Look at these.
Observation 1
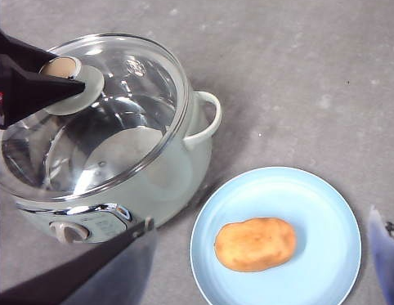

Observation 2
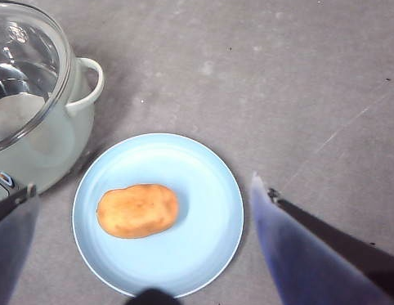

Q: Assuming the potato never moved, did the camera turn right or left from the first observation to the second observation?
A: right
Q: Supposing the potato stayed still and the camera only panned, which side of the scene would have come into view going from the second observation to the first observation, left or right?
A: left
